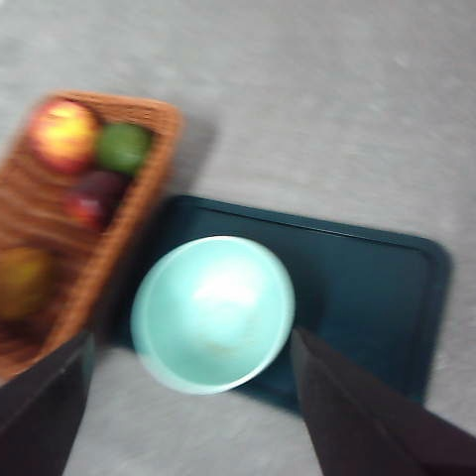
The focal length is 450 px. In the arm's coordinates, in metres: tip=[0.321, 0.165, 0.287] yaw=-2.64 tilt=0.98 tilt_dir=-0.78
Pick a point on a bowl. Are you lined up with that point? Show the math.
Bowl: at (213, 313)
Going straight down, the gripper lands at: (323, 449)
Gap right in the picture ~ -0.078 m
Gap up in the picture ~ 0.110 m
Picture right, in the arm's axes = (cos(yaw), sin(yaw)) = (cos(-2.64), sin(-2.64)) = (-0.877, -0.481)
Picture up, in the arm's axes = (-sin(yaw), cos(yaw)) = (0.481, -0.877)
Move = gap right * picture right + gap up * picture up = -0.078 * (-0.877, -0.481) + 0.110 * (0.481, -0.877) = (0.121, -0.059) m
Goal = tip + move = (0.321, 0.165) + (0.121, -0.059) = (0.442, 0.106) m
Distance to move = sqrt(0.121**2 + (-0.059)**2) = 0.135 m
Lined up (within 0.02 m)? 0.135 >= 0.02, so no
